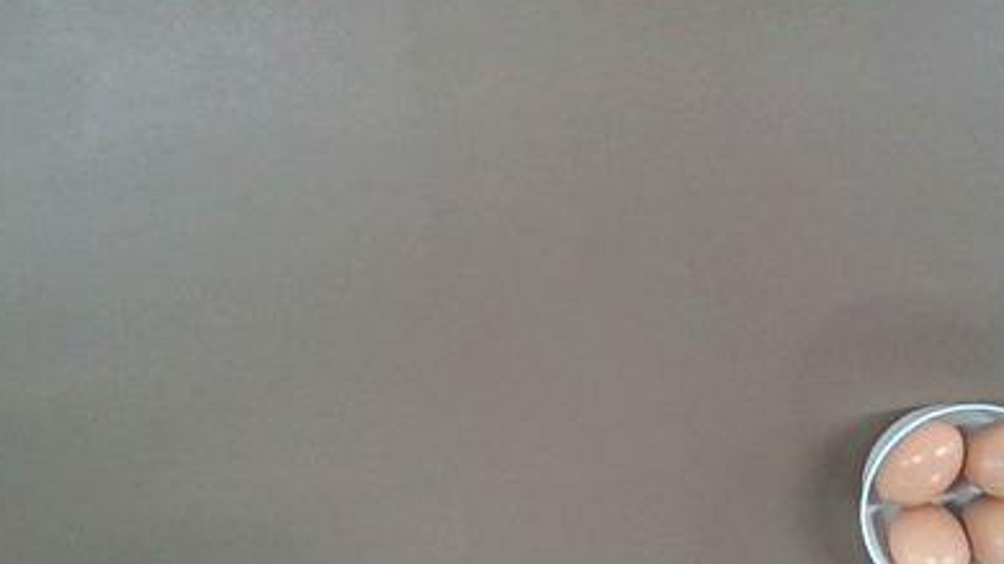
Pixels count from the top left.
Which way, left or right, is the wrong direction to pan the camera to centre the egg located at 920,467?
left
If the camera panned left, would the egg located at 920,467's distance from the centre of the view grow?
yes
